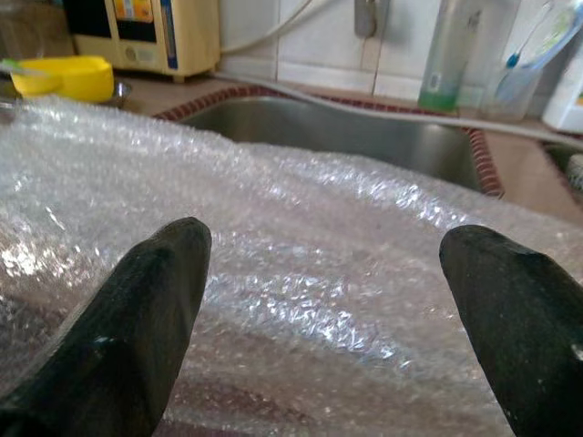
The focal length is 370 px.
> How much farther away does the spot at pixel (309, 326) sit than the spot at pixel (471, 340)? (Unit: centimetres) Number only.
8.8
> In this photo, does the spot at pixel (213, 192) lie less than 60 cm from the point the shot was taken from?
Yes
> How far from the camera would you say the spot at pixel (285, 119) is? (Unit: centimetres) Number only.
65.2
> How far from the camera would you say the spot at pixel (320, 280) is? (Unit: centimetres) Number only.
18.9
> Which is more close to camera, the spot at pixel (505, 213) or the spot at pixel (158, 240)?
spot at pixel (158, 240)
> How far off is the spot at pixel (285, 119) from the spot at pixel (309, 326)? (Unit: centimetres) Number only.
52.5
